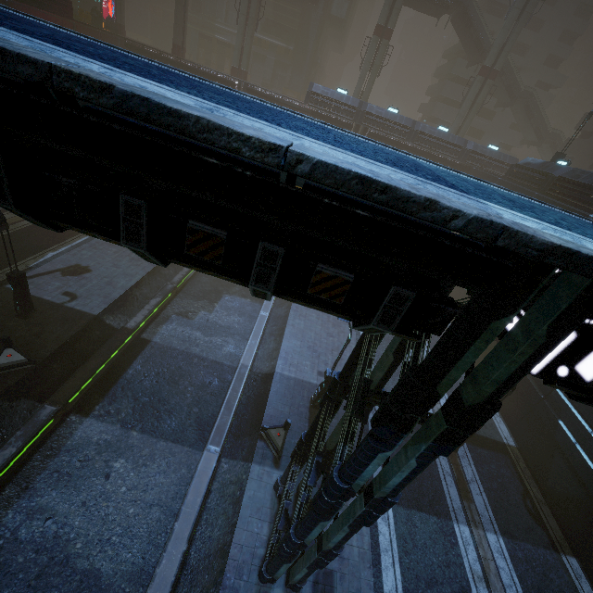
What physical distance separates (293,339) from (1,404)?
532 inches

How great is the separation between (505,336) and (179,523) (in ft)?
38.3

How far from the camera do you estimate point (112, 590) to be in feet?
29.3

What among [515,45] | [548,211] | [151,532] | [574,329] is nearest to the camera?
[574,329]

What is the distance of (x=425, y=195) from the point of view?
1604mm

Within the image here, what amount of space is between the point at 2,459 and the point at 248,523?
8.69 meters

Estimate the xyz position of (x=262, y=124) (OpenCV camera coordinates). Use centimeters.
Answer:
(-26, -130, 224)

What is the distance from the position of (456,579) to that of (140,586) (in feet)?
35.9

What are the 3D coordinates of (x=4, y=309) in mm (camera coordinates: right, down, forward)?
(-14258, 610, 14461)

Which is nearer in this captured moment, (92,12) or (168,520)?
(168,520)

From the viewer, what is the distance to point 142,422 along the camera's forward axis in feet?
43.1

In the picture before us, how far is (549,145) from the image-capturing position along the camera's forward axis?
138 ft

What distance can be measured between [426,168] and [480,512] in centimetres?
1613

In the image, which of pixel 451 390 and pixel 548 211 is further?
pixel 451 390

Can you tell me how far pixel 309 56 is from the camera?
4922 centimetres

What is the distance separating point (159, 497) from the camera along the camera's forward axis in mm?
11156

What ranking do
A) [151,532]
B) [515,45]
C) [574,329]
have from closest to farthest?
[574,329] < [151,532] < [515,45]

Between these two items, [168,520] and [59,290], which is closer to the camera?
[168,520]

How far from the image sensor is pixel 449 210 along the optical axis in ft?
5.28

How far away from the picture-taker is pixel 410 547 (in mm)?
11297

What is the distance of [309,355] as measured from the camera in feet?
59.8

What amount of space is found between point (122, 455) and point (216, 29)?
64.4 m

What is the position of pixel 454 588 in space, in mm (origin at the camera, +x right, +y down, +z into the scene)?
(5665, 10483, 10633)
